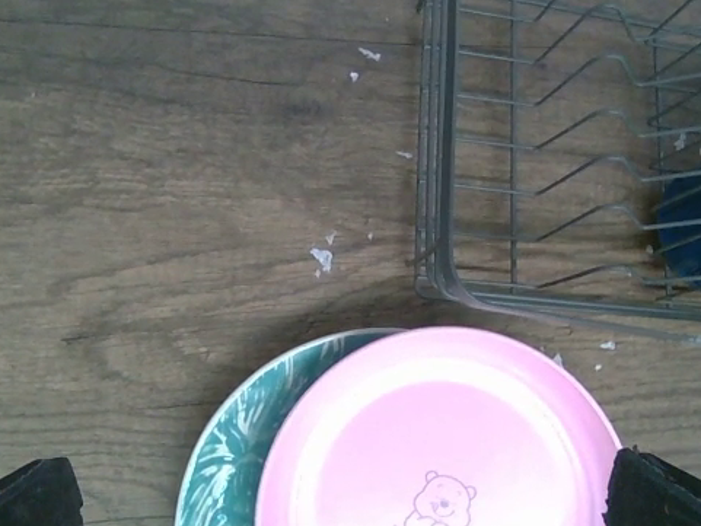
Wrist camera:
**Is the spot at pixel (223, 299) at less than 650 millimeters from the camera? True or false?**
true

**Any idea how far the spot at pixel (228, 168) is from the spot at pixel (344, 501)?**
202 millimeters

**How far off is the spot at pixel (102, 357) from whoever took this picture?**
310 millimeters

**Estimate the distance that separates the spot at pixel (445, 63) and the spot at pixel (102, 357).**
235 millimeters

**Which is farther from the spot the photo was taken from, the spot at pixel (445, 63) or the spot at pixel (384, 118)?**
the spot at pixel (384, 118)

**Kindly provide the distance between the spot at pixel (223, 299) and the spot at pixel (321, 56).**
168 millimeters

